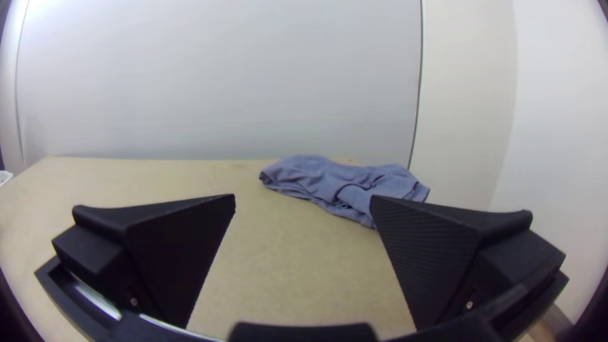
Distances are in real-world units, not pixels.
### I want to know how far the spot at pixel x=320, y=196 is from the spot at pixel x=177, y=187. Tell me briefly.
Roughly 0.282 m.

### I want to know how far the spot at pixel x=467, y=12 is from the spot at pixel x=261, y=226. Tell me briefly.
Roughly 0.828 m.

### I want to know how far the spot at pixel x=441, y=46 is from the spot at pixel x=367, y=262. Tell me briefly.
Roughly 0.705 m.

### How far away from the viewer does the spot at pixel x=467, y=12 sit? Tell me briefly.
Close to 0.460 m.

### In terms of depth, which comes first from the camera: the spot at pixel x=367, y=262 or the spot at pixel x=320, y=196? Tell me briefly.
The spot at pixel x=367, y=262, it seems.

